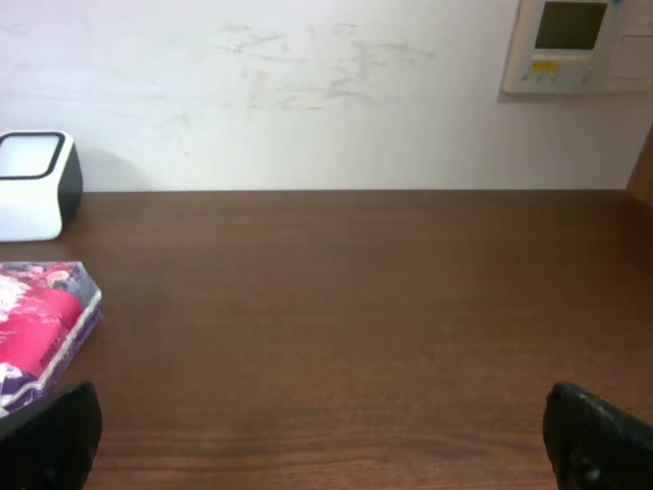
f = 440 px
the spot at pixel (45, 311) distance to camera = 0.292 m
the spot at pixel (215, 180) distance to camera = 0.610 m
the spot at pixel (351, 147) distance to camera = 0.612 m
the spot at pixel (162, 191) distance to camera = 0.608 m
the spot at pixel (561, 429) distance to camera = 0.089 m
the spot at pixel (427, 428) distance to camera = 0.293 m
